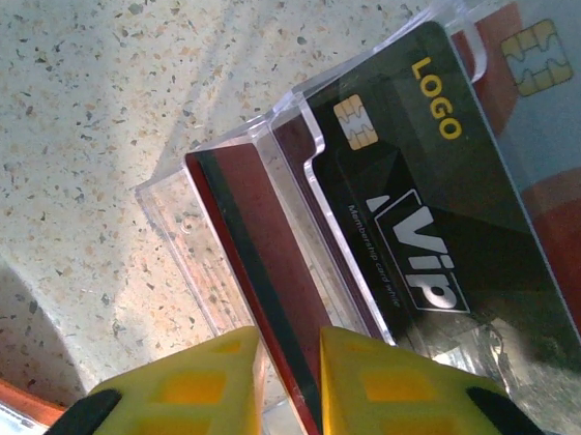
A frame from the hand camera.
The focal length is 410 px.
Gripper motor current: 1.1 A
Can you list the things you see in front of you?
I see several plastic cards, a clear plastic holder, a speckled surface and yellow gripper fingers.

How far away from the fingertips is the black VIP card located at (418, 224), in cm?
4.0 centimetres

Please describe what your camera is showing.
My yellow gripper fingers are around a dark red card with a black stripe, in a clear holder with other cards on a speckled surface.

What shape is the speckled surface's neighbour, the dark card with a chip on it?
A rectangle with rounded corners

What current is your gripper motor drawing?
My gripper motor is drawing 1.1 A.

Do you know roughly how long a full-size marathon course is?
A marathon is about 42.2 kilometres long.

